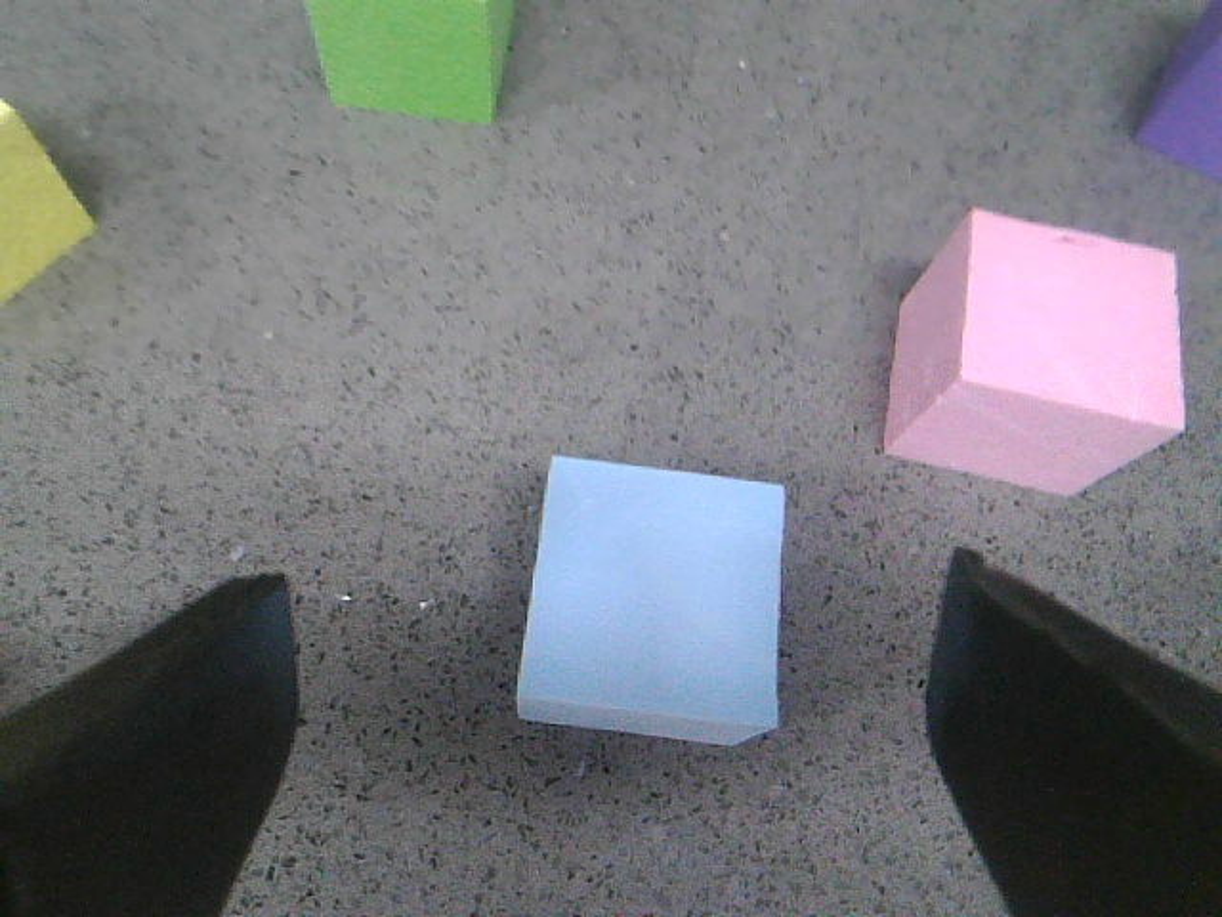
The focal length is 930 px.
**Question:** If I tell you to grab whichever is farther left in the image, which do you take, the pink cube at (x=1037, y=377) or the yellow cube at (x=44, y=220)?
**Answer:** the yellow cube

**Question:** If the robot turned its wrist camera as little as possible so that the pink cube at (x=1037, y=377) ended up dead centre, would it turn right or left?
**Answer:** right

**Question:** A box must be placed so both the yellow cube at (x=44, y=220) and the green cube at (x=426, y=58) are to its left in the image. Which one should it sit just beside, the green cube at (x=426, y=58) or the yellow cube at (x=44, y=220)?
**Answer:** the green cube

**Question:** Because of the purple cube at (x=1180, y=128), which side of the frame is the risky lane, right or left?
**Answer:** right

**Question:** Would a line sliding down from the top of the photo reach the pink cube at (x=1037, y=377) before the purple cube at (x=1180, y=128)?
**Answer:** no

